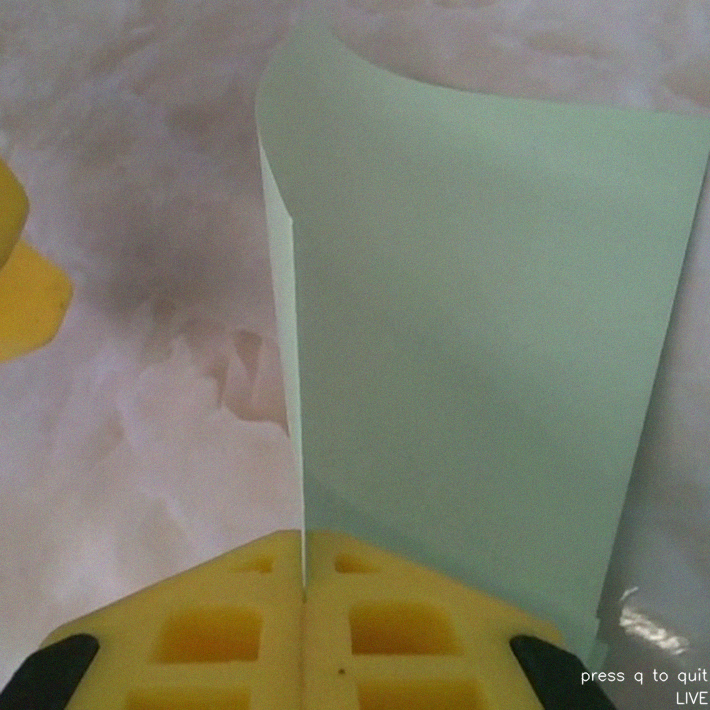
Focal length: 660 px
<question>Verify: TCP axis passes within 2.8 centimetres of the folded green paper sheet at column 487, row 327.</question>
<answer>no</answer>
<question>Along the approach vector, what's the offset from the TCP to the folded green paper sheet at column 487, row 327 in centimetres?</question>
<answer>I'd say 5.1 centimetres.</answer>
